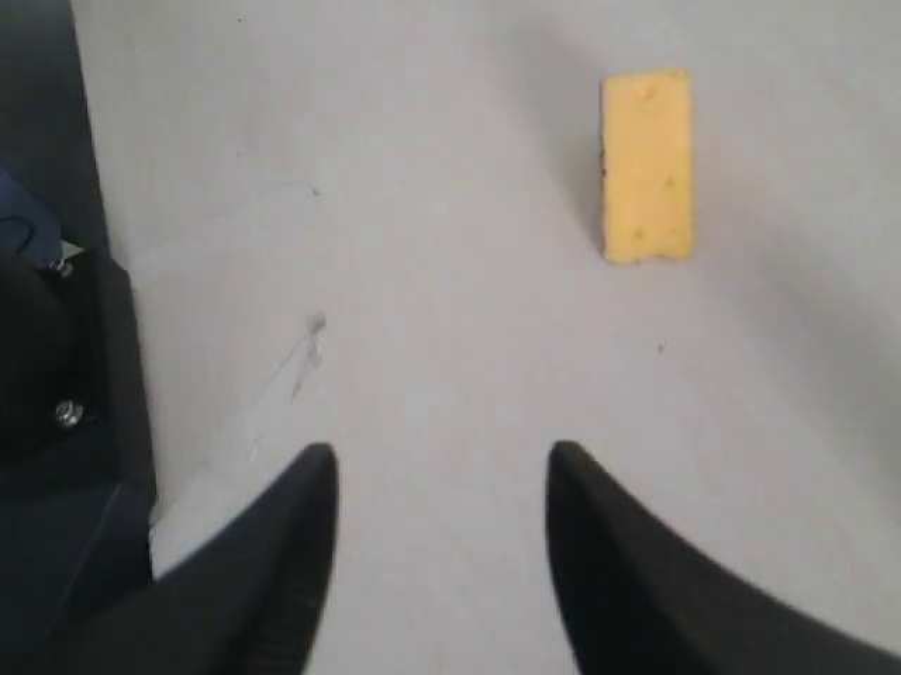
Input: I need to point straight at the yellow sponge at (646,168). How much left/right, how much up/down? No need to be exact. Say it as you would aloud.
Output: seventy-eight millimetres right, thirty-one millimetres up
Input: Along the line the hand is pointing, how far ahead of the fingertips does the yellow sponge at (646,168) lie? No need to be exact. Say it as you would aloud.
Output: one hundred sixty-four millimetres
